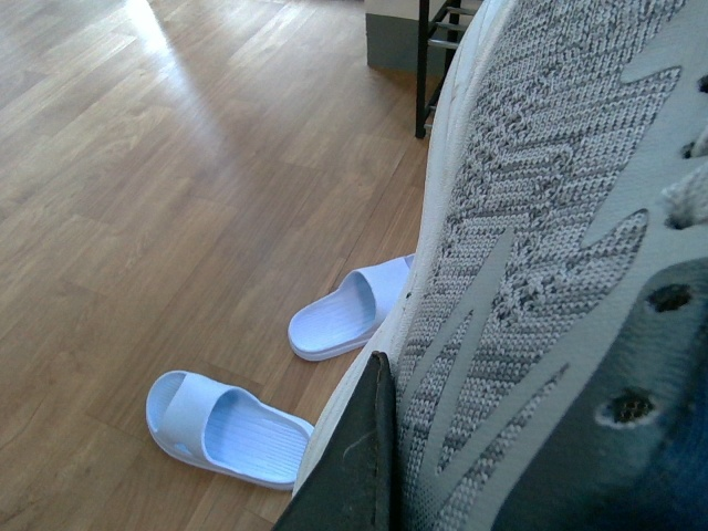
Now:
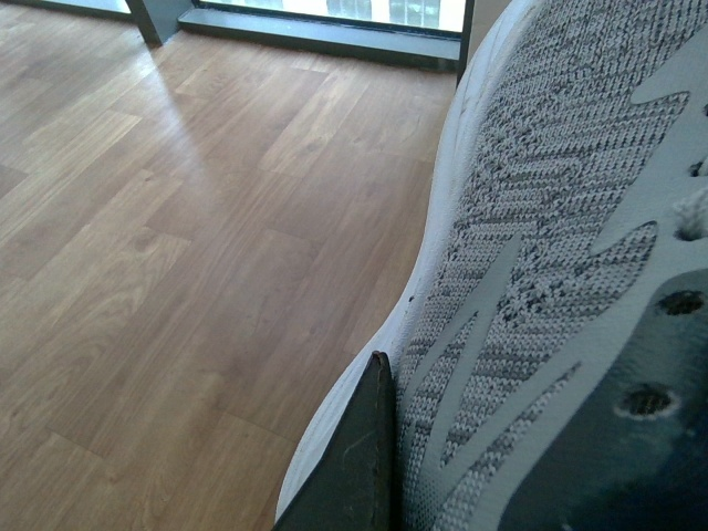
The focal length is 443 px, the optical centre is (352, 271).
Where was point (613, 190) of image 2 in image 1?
moved
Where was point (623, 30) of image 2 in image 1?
moved
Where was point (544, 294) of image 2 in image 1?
on the gripper
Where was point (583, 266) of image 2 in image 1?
on the gripper
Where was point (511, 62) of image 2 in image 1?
moved
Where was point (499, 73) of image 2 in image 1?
moved
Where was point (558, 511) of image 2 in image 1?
on the gripper
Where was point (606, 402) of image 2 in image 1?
on the gripper
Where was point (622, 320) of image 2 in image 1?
on the gripper
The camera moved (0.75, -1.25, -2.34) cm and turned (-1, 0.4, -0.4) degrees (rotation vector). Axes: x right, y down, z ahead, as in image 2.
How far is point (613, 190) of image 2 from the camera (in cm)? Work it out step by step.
In image 1: it moved, so can't triangulate
Depth by eye ≈ 7.4 cm
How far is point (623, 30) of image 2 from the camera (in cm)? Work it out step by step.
In image 1: it moved, so can't triangulate
Depth by eye ≈ 9.3 cm
